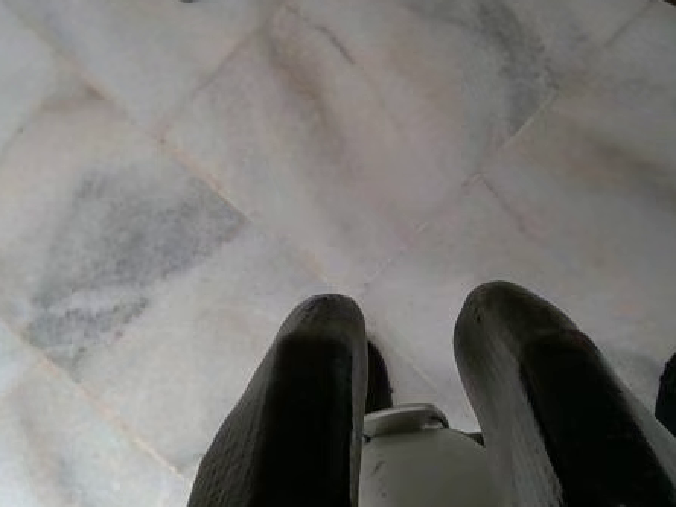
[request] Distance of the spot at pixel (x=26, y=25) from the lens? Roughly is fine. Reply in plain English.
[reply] I'd estimate 67 cm.
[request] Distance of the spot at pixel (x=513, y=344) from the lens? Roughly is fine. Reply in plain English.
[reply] I'd estimate 8 cm.
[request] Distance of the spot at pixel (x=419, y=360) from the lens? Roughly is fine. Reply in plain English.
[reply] I'd estimate 62 cm.
